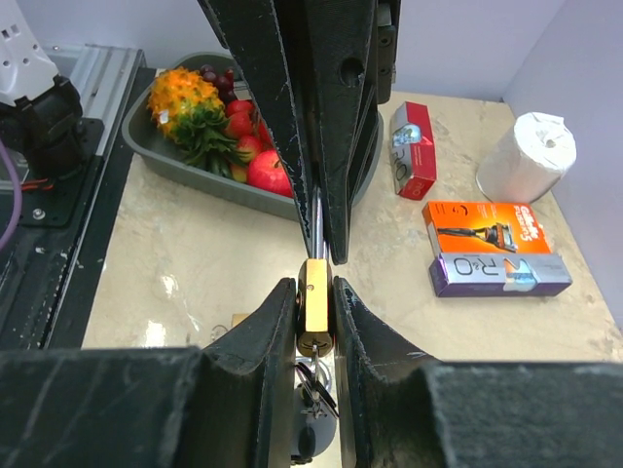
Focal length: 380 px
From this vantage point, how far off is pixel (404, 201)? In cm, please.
Approx. 60.7 cm.
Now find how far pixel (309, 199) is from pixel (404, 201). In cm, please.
Approx. 47.5 cm.
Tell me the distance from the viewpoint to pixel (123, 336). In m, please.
Approx. 0.431 m.
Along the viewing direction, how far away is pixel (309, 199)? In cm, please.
Approx. 15.5 cm.
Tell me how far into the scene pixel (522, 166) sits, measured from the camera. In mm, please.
Approx. 559 mm.
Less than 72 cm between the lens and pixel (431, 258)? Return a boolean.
True
